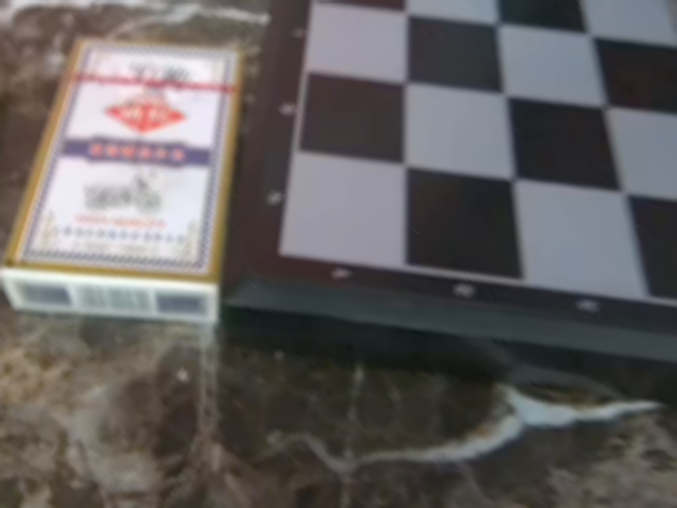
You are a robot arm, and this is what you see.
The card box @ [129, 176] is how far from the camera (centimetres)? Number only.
19.3
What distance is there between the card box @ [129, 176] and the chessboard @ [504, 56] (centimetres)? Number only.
12.6
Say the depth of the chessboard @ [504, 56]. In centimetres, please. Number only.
22.2
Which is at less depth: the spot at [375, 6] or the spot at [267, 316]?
spot at [267, 316]
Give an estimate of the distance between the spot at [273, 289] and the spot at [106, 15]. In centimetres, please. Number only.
14.4
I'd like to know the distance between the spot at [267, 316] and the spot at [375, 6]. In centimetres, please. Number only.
11.2
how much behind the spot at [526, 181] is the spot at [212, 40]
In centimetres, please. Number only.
5.3
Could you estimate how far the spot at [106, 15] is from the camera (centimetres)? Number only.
25.0
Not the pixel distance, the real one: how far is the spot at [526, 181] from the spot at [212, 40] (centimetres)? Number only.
12.9
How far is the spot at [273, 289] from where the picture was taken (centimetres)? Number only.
17.2
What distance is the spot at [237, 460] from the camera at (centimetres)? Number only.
17.8
